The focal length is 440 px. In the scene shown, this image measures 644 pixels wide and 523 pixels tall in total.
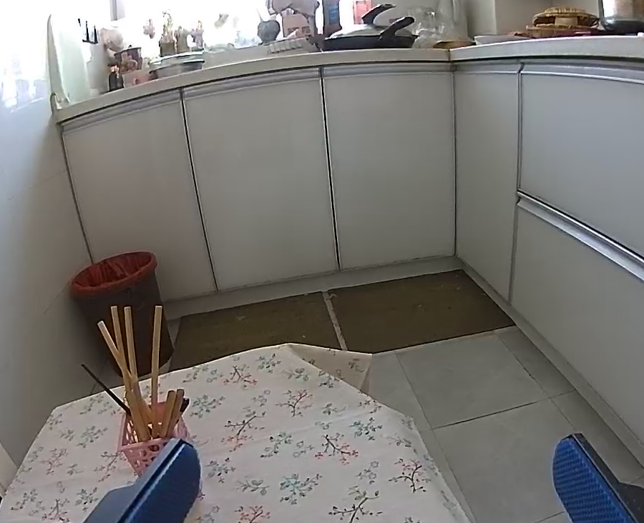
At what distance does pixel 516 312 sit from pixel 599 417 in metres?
0.405

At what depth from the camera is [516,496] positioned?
660 millimetres

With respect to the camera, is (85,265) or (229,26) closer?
(85,265)

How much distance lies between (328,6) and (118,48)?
2.830 feet

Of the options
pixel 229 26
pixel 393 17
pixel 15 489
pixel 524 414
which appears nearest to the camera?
pixel 15 489

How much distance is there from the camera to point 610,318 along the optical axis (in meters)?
0.691

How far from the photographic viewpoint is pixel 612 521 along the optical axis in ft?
0.216

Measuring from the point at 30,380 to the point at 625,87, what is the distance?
131.7 centimetres

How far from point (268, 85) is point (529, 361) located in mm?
1036

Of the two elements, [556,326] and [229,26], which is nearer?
[556,326]

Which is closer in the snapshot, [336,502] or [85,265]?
[336,502]

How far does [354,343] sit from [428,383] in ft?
0.870

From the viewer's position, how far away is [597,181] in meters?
0.687

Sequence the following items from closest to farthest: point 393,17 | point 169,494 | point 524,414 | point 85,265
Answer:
point 169,494, point 524,414, point 85,265, point 393,17

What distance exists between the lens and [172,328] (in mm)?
1399

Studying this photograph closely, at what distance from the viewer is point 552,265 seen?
34.92 inches

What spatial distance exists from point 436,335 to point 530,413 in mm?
382

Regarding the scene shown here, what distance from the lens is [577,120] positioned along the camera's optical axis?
714 millimetres

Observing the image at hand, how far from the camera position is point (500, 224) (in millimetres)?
1111

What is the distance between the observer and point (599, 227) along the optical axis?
699mm

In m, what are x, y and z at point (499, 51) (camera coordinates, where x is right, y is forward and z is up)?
(0.402, 0.916, 0.520)

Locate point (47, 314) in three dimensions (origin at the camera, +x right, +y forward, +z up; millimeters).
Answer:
(-715, 978, -110)

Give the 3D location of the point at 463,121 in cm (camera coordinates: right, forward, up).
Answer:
(41.1, 124.0, 43.5)
